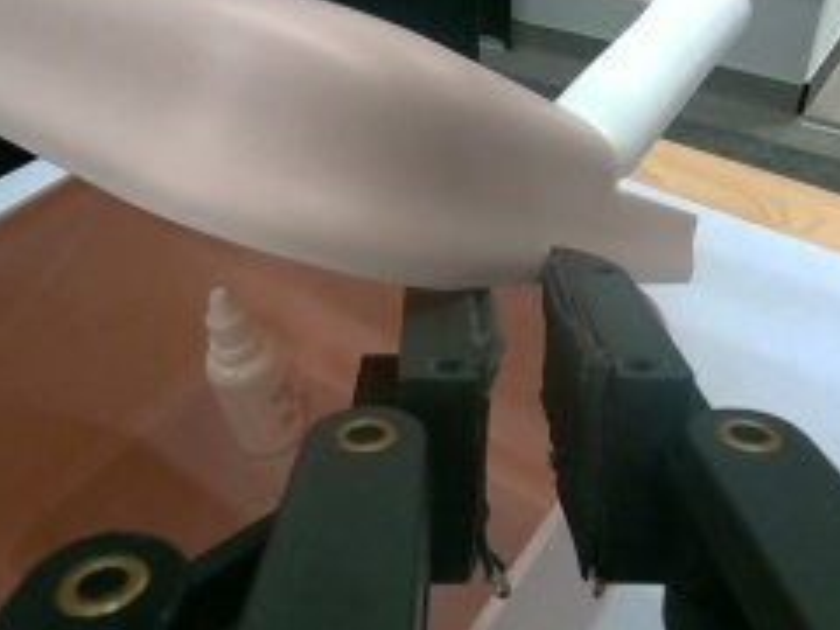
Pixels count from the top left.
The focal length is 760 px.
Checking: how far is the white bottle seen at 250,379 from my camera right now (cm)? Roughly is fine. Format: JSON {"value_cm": 30}
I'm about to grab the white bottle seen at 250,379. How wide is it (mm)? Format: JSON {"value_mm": 27}
